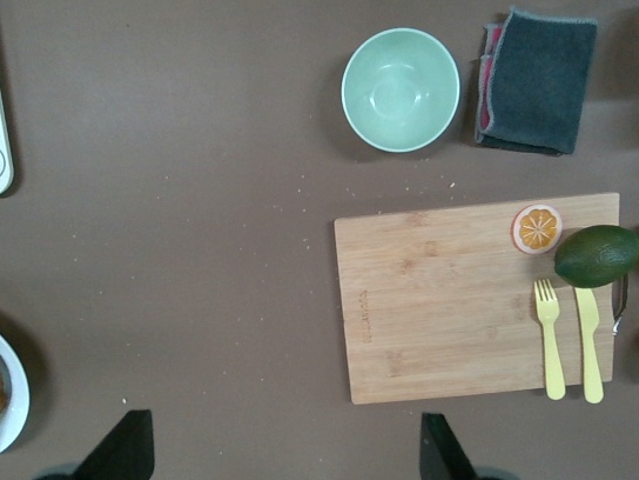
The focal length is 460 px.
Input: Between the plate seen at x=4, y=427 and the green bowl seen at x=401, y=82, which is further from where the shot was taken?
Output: plate
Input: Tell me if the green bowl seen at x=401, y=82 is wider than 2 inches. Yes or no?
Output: Yes
